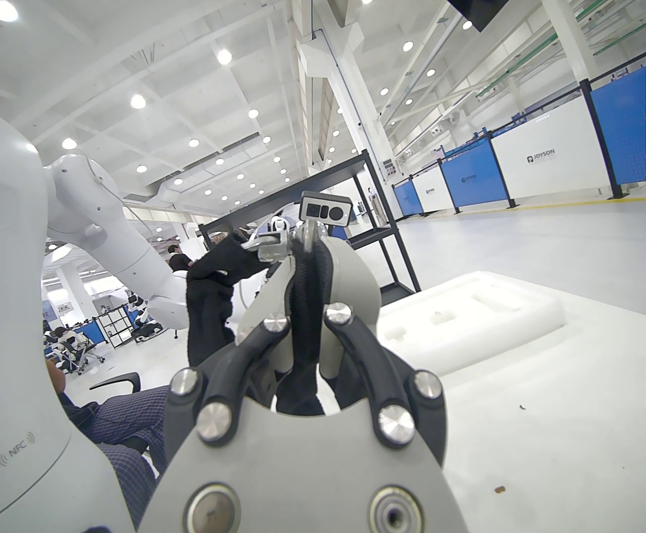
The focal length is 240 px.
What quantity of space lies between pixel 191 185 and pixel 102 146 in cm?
242.6

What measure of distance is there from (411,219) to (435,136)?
2.427 m

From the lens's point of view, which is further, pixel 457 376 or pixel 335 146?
pixel 335 146

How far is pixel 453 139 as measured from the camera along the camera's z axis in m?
6.194

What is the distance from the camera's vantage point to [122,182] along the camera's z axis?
6571mm

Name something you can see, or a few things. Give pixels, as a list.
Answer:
- black fabric strap [210,297]

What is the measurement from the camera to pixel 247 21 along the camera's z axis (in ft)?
12.712

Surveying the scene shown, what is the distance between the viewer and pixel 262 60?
16.178 feet

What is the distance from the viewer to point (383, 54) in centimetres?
550.6

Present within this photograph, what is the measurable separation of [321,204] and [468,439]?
0.316 metres

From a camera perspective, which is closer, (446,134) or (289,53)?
(289,53)

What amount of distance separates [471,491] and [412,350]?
19.5 centimetres

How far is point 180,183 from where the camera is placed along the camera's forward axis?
23.908 ft

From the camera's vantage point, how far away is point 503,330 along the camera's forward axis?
13.62 inches

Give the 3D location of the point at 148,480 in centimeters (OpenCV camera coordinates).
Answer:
(-42.5, 58.6, 60.7)

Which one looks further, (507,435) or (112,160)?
(112,160)

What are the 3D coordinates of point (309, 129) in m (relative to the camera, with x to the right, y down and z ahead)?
(-0.021, -3.797, 6.979)

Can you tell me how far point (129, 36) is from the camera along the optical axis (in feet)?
10.614
